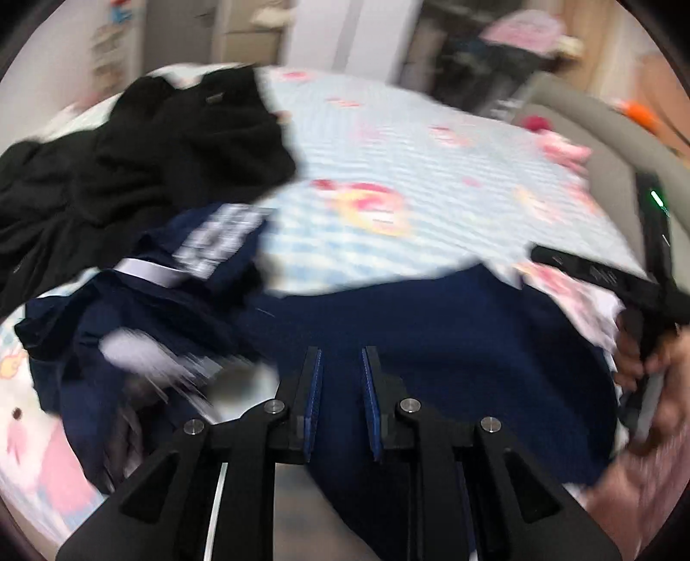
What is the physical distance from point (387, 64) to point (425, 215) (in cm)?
170.8

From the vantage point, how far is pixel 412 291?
235mm

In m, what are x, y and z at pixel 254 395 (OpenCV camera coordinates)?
(-0.055, 0.069, 0.155)

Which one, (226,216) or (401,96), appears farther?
(401,96)

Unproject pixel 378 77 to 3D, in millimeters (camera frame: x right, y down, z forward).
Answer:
(268, -1433, 1384)

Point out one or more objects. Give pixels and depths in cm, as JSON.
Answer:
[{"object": "navy garment", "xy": [453, 337], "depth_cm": 20.3}]

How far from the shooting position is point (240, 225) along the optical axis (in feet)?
0.589

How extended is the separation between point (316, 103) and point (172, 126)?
0.547m

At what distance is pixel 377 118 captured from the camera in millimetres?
618

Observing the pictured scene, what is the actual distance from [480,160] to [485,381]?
0.654 meters

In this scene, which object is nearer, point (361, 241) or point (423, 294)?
point (423, 294)

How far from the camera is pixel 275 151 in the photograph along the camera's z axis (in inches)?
10.78

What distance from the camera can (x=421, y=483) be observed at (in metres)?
0.047

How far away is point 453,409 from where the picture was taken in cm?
16.2

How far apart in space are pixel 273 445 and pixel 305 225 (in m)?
0.235

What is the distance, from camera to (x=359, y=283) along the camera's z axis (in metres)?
0.236

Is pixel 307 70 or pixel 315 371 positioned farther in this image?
pixel 307 70

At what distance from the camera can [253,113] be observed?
0.810 feet
